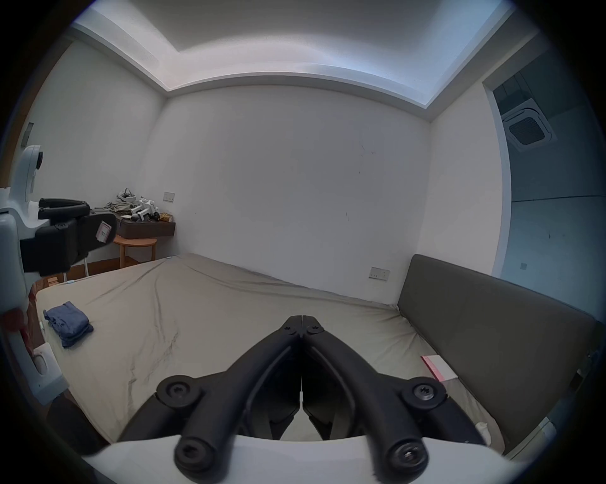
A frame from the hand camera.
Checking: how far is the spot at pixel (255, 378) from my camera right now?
Around 0.053 m
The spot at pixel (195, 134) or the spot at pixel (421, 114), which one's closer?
The spot at pixel (421, 114)
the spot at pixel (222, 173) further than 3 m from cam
No
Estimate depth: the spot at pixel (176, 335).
Around 0.521 m
